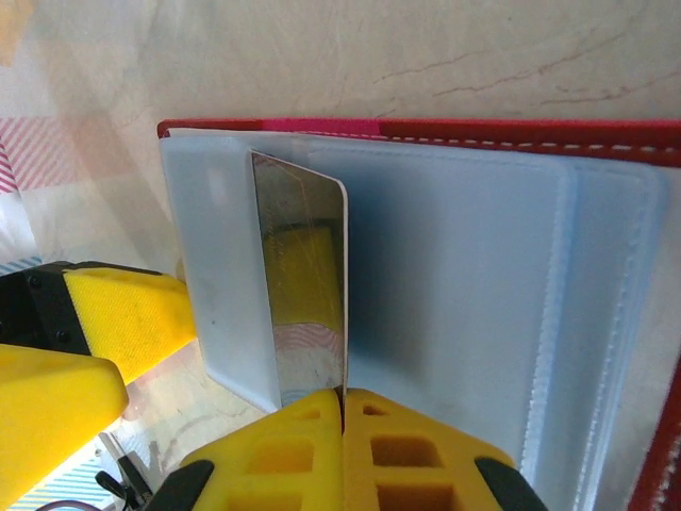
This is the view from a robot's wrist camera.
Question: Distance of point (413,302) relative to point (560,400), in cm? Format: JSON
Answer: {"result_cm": 2.9}

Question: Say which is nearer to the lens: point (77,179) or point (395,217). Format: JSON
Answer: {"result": "point (395,217)"}

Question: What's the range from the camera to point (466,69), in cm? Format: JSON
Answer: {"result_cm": 6.9}

